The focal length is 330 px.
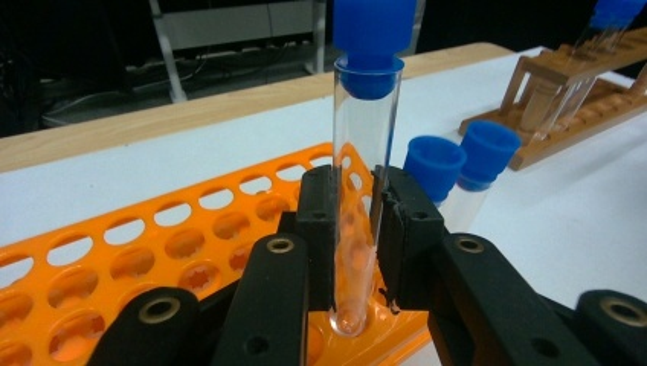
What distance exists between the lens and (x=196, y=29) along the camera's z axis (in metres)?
1.474

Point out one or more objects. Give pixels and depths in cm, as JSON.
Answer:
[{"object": "orange rack", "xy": [115, 252], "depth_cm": 14.8}, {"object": "blue-capped tube", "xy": [363, 174], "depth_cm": 6.8}]

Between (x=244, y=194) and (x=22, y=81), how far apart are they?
1.731 m

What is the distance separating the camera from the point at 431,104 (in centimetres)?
36.6

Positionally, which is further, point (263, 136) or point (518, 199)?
point (263, 136)

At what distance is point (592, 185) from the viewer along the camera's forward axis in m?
0.271

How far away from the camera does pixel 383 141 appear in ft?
0.213

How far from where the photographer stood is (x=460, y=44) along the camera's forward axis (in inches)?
49.66

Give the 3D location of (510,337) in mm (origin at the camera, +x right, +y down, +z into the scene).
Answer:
(28, 23, 48)

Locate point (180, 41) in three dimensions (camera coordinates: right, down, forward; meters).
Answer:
(-0.635, -0.635, 1.476)

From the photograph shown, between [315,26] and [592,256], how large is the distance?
5.635 ft

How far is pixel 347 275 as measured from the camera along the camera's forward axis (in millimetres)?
89

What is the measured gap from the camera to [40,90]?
155.0 centimetres

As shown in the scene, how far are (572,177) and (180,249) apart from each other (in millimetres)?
306

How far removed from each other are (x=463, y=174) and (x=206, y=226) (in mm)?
117

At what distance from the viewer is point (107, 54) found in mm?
1319

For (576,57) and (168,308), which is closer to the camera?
(168,308)

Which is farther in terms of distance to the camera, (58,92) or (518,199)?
(58,92)
